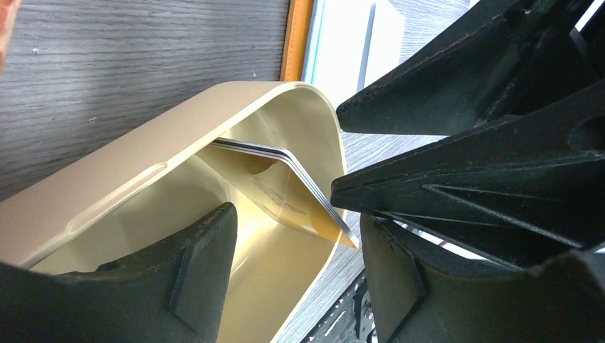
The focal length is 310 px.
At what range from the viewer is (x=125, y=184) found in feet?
0.240

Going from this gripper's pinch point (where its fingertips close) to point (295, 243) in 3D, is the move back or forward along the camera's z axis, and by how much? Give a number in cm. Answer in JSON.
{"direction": "forward", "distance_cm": 2.1}

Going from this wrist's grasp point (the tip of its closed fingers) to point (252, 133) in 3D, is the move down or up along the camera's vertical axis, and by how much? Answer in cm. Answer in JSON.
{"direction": "up", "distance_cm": 3.7}

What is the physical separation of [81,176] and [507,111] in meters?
0.161

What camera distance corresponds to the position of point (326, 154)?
0.148 m

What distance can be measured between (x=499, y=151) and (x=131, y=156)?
0.100 metres

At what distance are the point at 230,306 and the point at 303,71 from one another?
0.428ft

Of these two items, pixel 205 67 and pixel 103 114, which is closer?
pixel 103 114

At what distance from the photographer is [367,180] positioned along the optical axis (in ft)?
0.350

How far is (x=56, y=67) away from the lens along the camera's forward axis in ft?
0.297

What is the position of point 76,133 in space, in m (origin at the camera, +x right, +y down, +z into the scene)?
(-0.073, -0.013, 0.098)

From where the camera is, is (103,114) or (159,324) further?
(103,114)

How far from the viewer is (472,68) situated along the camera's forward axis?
116 mm

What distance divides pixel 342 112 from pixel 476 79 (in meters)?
0.054

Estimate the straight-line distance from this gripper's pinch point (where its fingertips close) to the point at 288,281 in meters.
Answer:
0.039

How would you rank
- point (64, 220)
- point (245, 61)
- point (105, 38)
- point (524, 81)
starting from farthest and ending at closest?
point (245, 61)
point (524, 81)
point (105, 38)
point (64, 220)

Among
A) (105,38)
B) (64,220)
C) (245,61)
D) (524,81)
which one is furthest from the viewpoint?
(245,61)

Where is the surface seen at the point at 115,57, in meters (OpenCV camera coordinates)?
(-0.063, -0.039, 0.102)

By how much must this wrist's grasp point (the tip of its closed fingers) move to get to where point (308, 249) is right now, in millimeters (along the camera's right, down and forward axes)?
(6, 24, 20)

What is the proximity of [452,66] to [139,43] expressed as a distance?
0.115 m

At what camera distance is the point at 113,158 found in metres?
0.087

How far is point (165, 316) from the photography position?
0.072 meters

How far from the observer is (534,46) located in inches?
4.31

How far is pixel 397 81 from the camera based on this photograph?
0.123 meters

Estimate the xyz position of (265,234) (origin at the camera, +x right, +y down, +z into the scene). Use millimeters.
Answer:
(-21, 33, 171)

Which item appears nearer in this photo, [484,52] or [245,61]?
[484,52]

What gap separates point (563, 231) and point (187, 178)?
0.439ft
